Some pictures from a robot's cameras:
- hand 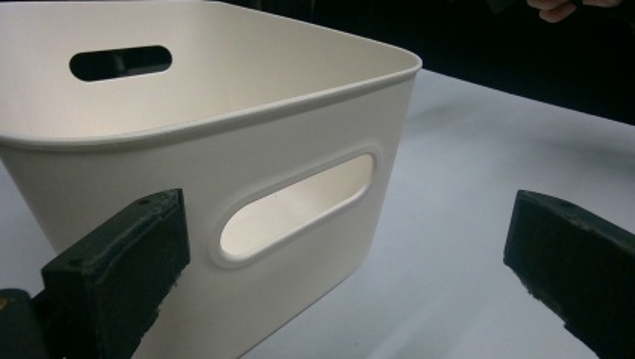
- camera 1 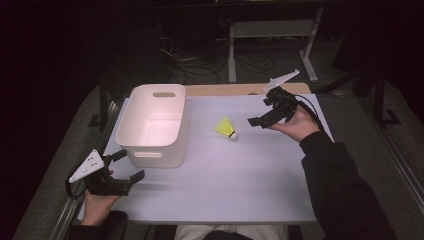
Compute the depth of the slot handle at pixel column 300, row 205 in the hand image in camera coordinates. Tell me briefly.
Roughly 28.3 cm from the viewpoint.

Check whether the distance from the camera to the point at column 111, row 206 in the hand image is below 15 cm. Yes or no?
yes

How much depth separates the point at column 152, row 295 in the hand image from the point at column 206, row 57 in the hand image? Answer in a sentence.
I'd say 24.8 cm.

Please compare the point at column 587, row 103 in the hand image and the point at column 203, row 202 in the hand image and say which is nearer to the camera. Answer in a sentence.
The point at column 203, row 202 in the hand image is nearer the lens.

